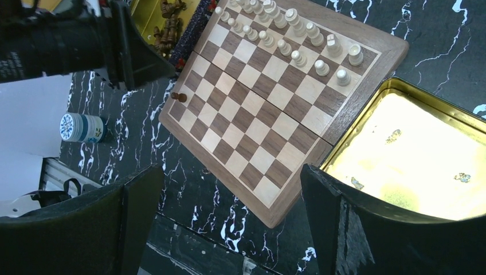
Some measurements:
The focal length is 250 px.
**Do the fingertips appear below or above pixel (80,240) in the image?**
Above.

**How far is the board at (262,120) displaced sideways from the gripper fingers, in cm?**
Right by 3.7 cm.

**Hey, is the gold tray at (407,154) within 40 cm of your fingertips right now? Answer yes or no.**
Yes.

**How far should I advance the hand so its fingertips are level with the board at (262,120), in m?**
0.169 m.

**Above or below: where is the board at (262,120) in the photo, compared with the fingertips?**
Above.

